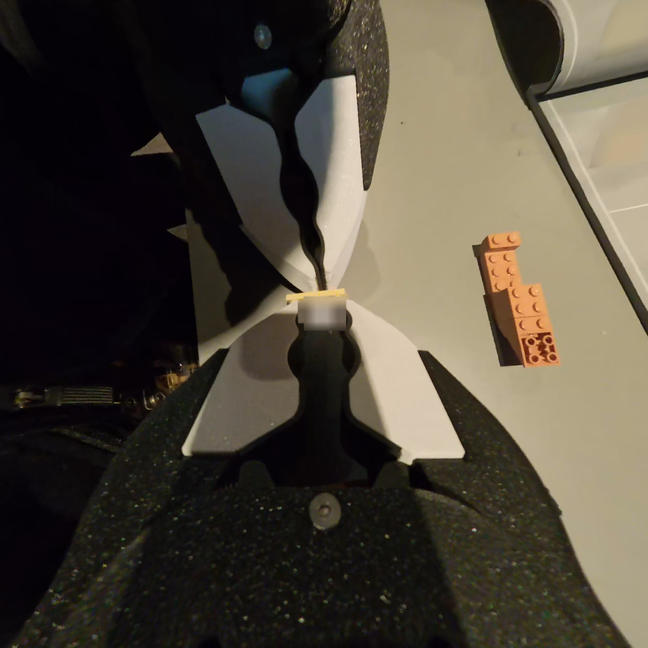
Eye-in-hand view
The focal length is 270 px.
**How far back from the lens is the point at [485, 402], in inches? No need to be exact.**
6 in

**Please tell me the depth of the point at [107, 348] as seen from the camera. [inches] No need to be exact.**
6 in

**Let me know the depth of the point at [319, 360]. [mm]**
153 mm

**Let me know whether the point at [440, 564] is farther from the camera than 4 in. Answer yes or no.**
no

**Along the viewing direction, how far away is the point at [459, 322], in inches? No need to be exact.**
6 in

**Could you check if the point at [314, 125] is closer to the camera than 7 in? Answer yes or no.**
yes

